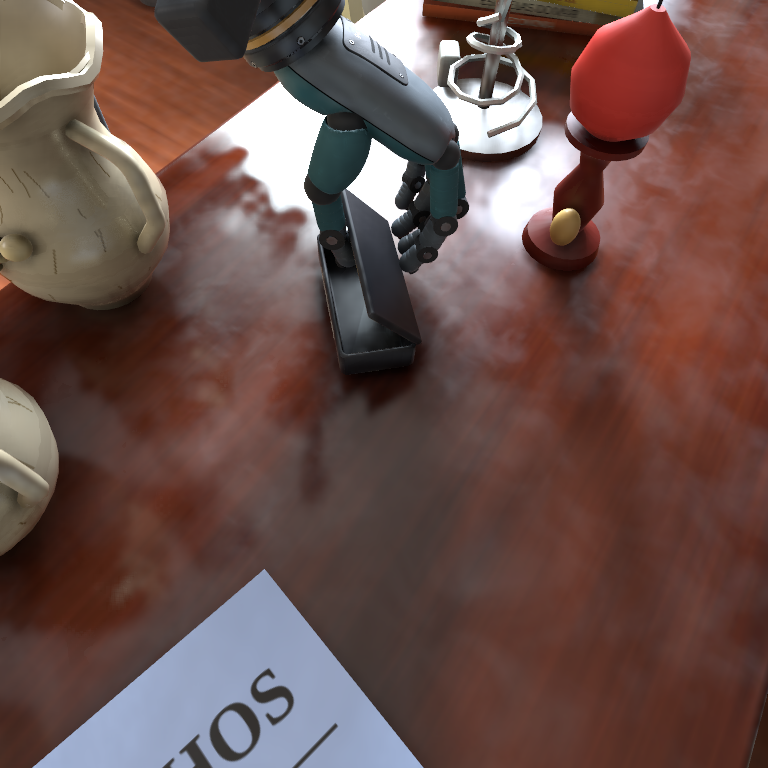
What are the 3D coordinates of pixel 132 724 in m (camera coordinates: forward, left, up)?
(0.219, 0.097, -0.132)

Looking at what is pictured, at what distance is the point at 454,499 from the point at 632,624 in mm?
114

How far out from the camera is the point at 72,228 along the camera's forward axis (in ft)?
1.029

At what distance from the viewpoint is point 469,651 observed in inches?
11.53

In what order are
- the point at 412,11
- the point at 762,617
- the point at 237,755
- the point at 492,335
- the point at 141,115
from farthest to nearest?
the point at 141,115 → the point at 412,11 → the point at 492,335 → the point at 762,617 → the point at 237,755

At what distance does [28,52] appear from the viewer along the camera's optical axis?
1.014ft

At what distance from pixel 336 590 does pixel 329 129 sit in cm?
24.5

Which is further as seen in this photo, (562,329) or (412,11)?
(412,11)

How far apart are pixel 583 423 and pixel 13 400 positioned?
0.321 metres

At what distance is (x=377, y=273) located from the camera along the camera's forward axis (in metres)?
0.353

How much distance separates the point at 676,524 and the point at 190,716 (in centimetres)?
27.4

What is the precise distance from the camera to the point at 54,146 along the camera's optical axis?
11.20 inches

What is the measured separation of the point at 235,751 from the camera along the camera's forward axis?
0.216 metres

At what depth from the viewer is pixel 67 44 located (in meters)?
0.300

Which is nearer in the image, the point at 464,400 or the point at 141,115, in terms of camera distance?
the point at 464,400

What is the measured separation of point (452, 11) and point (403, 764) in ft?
2.179

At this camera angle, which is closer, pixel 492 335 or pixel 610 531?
pixel 610 531

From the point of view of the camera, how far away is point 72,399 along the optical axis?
1.176 ft

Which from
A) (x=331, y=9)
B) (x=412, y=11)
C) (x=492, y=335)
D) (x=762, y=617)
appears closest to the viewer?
(x=331, y=9)

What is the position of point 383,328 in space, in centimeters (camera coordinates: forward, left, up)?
(39.2, 0.0, 3.8)

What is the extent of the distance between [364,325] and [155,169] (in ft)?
4.859

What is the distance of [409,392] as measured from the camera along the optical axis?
37.0 centimetres

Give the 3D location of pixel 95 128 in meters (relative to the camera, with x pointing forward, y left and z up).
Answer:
(0.308, 0.157, 0.139)
